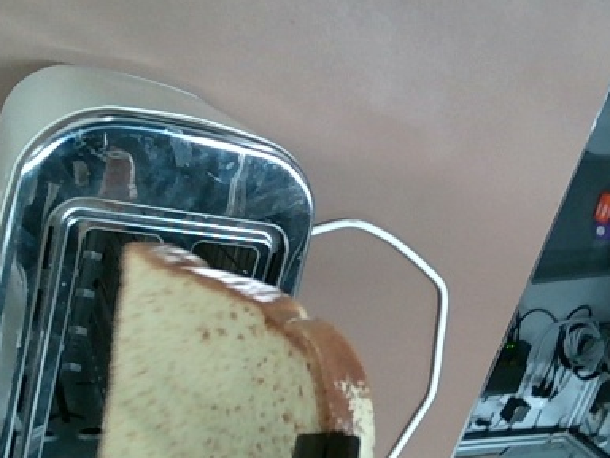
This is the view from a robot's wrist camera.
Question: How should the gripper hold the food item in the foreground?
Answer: Gently, to avoid crushing it

Question: Does the spot at column 537, row 430 appear deeper in the image than the bread seen at column 200, row 396? (yes/no)
Answer: yes

Question: How far away from the viewer does the spot at column 308, row 353 sit? Measure in meters. Just the number.
Answer: 0.167

Question: What's the distance from my viewpoint to the spot at column 65, row 186? Measure in meters. Just the number.
Answer: 0.285

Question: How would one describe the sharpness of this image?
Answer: Somewhat soft and grainy

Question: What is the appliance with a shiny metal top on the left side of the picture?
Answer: It is a toaster.

Question: Compare the depth of the spot at column 286, row 61 and the spot at column 45, row 409. Which is farther?
Answer: spot at column 286, row 61

